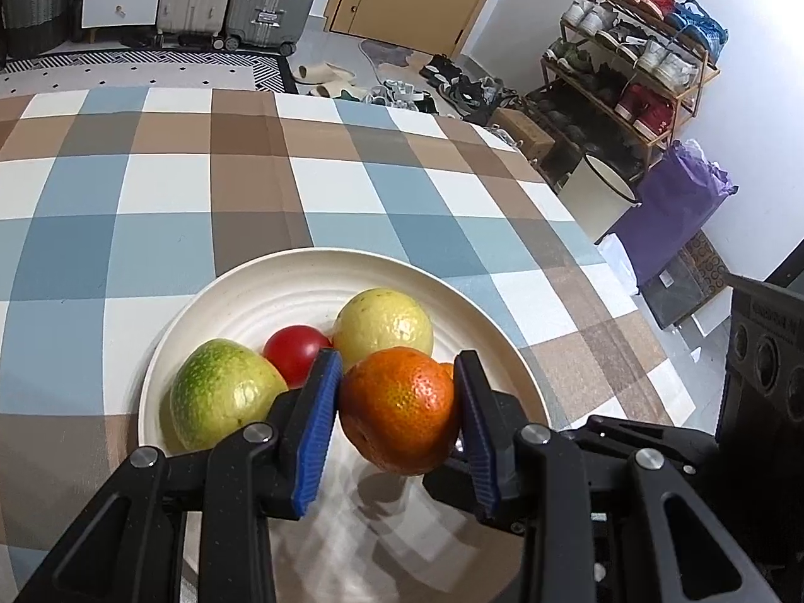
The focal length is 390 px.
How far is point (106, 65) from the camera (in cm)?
101.7
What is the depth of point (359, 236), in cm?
27.0
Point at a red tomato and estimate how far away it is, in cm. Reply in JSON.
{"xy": [294, 352], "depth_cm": 16.1}
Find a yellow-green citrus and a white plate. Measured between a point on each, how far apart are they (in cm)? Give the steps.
Yellow-green citrus: at (384, 328), depth: about 16.4 cm
White plate: at (233, 299), depth: about 17.5 cm
Difference across the image: about 7.4 cm
Depth difference = 17.5 - 16.4 = 1.1 cm
Straight-line distance = sqrt(difference across the image^2 + depth difference^2) = sqrt(7.4^2 + 1.1^2) = 7.5 cm
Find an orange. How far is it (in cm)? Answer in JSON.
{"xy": [400, 409], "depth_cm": 9.9}
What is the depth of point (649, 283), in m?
1.284
